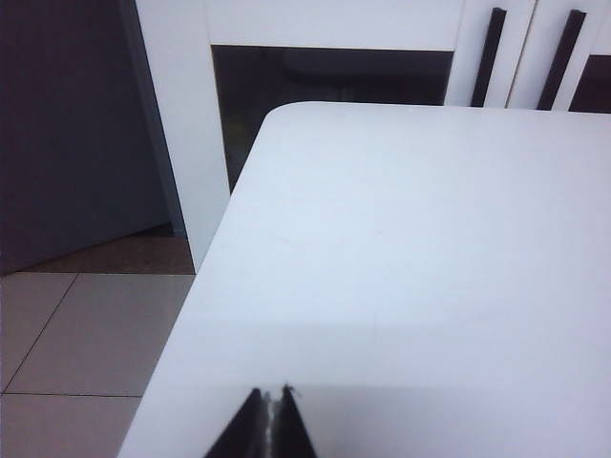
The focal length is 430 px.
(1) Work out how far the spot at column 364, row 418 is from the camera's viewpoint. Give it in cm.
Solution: 18.3 cm.
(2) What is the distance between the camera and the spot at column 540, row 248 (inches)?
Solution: 10.7 in.
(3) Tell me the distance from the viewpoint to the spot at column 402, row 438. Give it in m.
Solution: 0.176 m.
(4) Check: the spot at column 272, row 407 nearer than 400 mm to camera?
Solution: Yes.
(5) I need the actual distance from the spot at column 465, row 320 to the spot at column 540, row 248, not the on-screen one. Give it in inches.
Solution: 3.4 in.
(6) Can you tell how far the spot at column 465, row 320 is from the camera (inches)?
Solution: 8.9 in.
